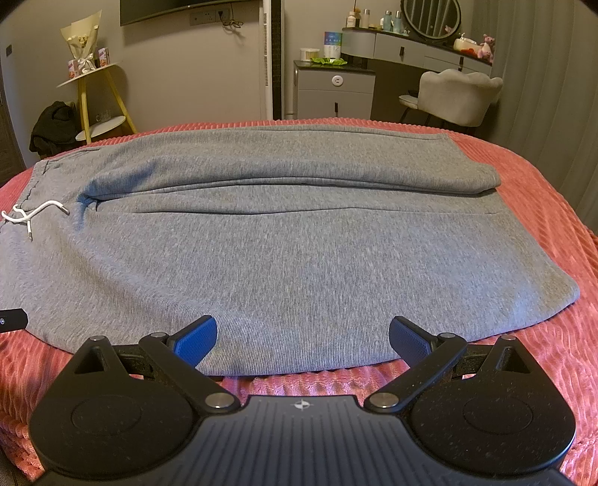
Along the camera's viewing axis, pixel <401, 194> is 0.333 m out.
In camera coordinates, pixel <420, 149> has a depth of 0.426 m.
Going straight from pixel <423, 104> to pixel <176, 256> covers 1.720 m.
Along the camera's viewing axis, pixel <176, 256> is 0.247 m out.
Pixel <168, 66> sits 1.533 m from the camera.
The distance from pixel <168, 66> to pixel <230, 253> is 2.150 m.
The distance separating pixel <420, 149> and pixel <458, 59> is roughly 1.659 m.
